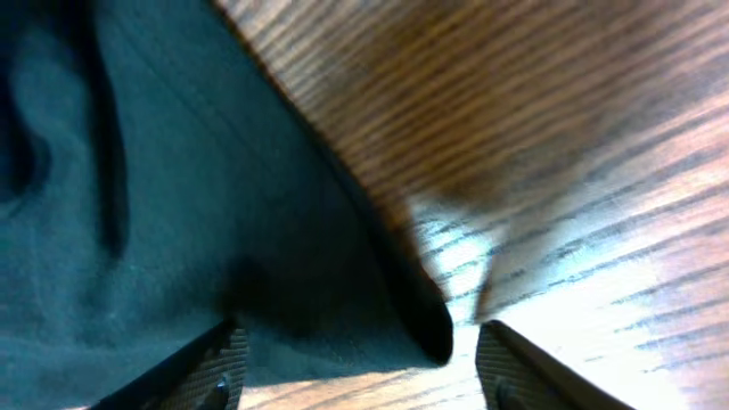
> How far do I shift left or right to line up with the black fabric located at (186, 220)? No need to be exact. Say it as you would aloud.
four centimetres left
